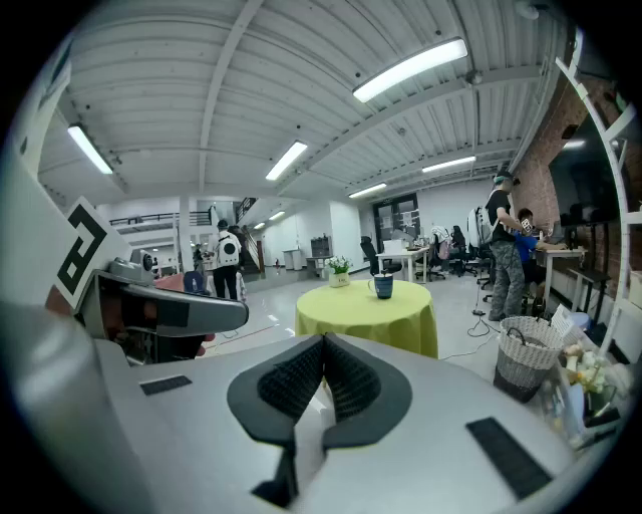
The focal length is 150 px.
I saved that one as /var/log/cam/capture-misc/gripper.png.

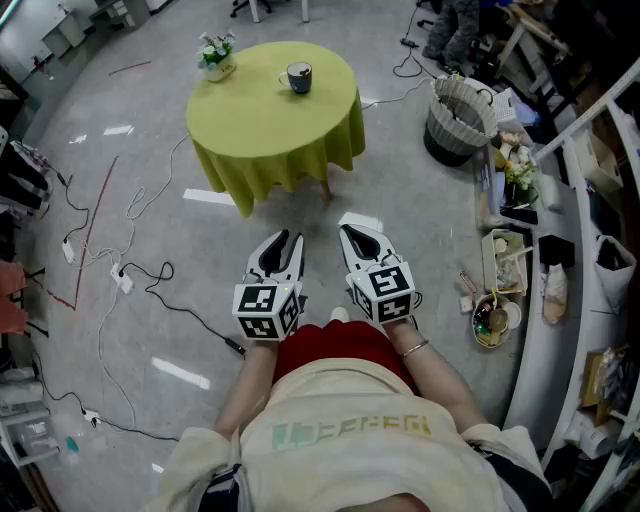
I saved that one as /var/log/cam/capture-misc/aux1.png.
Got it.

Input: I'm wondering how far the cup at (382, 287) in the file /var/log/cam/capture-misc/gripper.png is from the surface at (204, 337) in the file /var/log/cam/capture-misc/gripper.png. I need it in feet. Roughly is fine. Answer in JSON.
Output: {"result_ft": 2}
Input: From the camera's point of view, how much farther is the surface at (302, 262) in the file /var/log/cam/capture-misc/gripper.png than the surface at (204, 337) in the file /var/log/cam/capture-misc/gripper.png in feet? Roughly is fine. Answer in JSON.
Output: {"result_ft": 17}
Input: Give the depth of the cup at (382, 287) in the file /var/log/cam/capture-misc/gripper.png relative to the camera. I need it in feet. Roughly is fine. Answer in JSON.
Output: {"result_ft": 2}
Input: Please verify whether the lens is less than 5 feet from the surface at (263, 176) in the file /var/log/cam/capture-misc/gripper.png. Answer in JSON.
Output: {"result": false}
